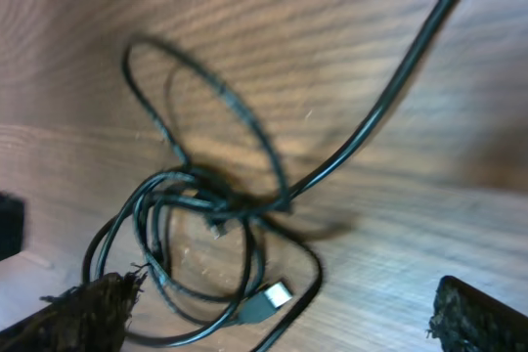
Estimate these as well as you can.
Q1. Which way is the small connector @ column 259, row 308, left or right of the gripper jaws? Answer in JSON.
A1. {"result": "left"}

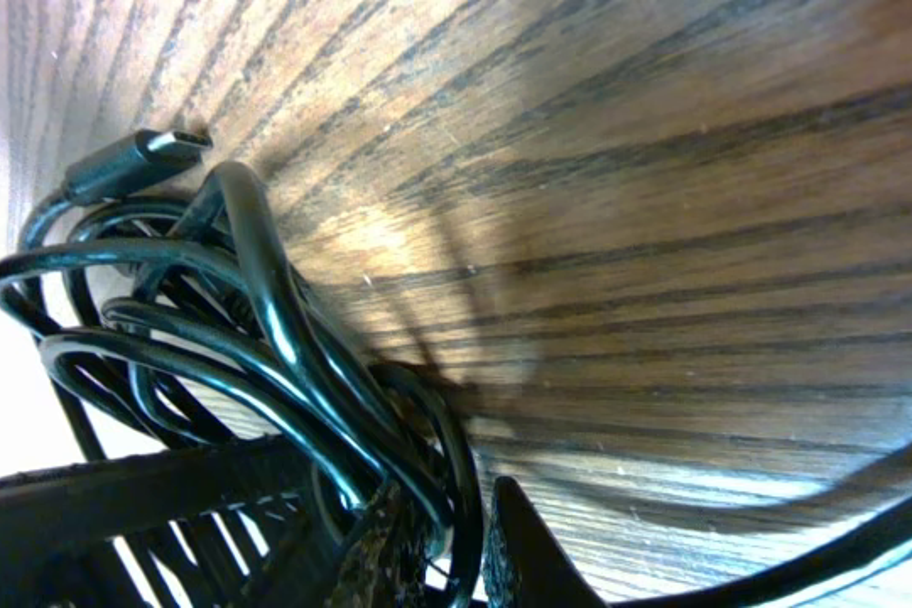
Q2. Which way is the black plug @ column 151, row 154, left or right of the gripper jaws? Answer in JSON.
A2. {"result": "left"}

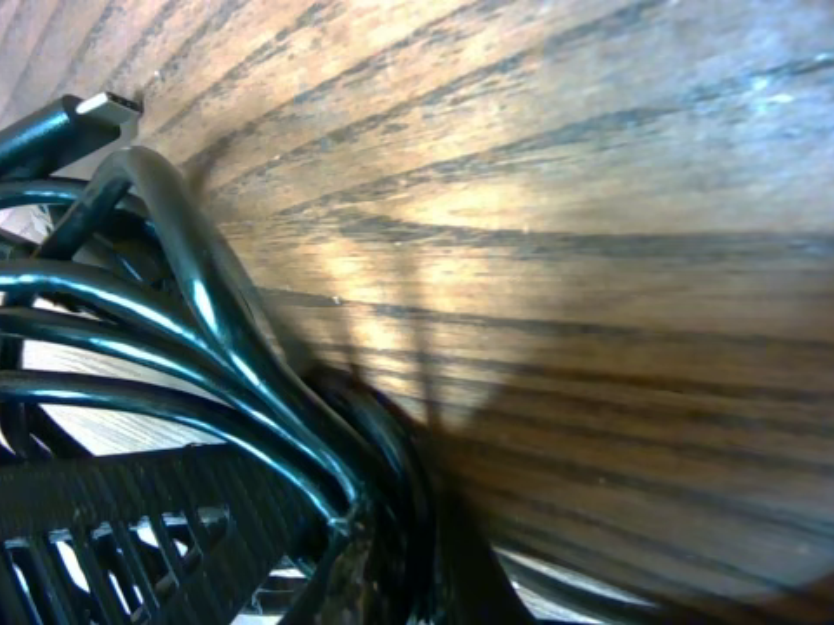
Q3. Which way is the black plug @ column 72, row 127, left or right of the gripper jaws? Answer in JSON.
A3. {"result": "left"}

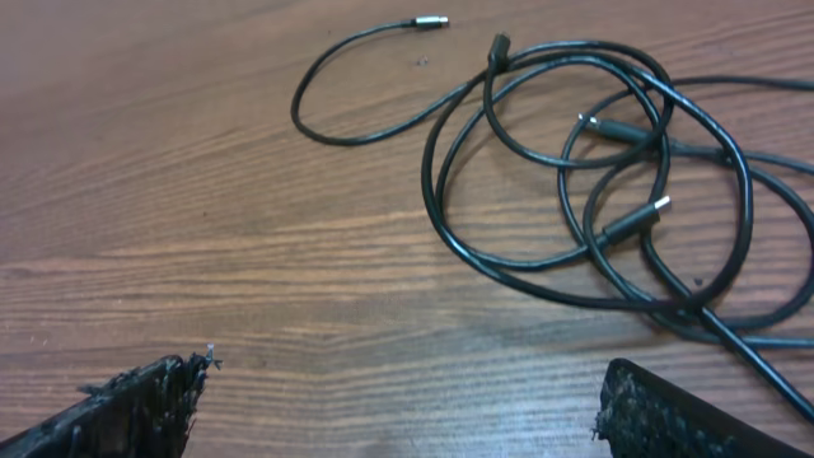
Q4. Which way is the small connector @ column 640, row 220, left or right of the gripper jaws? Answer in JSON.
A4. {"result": "right"}

